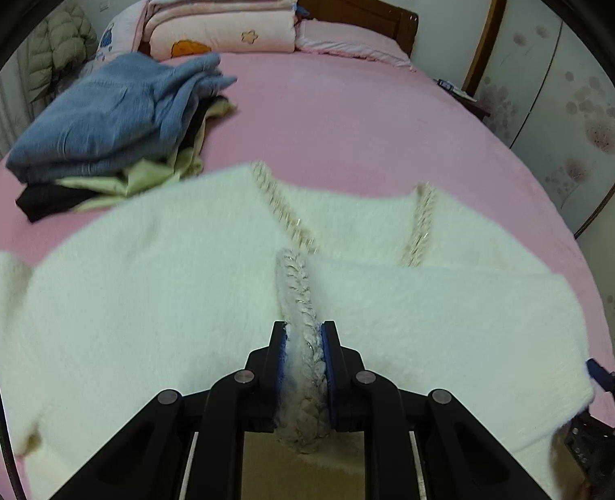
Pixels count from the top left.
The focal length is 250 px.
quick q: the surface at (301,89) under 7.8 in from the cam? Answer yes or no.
no

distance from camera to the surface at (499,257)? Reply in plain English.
I'd estimate 8.4 in.

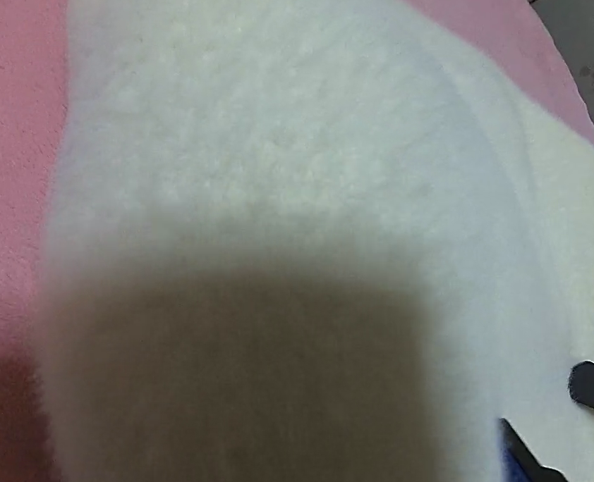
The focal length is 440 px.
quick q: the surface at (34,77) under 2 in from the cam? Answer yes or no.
no

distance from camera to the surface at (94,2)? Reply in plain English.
I'd estimate 5.2 in.

